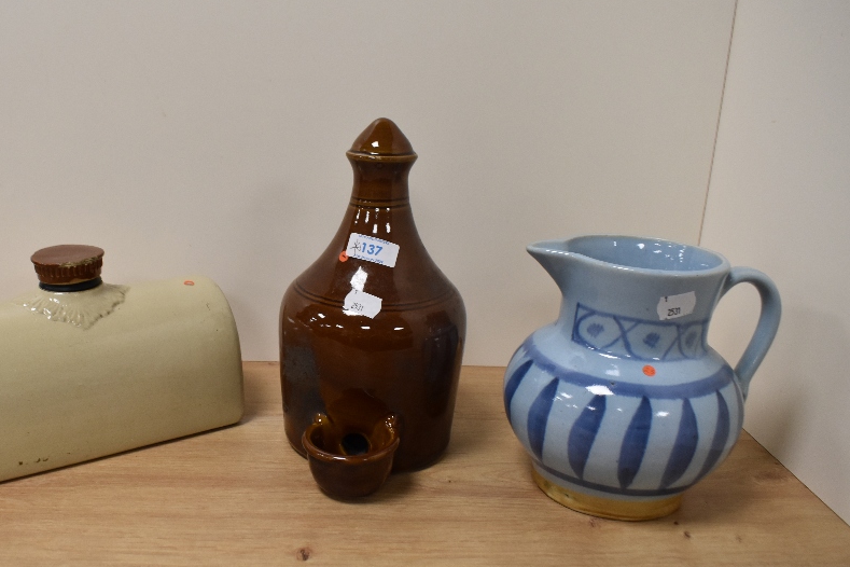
Measured across, the brown ceramic flagon at (373, 319) comes to one hundred forty millimetres.
At its longest, the brown ceramic flagon at (373, 319) measures roughly two hundred sixty-four millimetres.
The estimated length of the brown screw cap at (68, 263) is fifty-five millimetres.
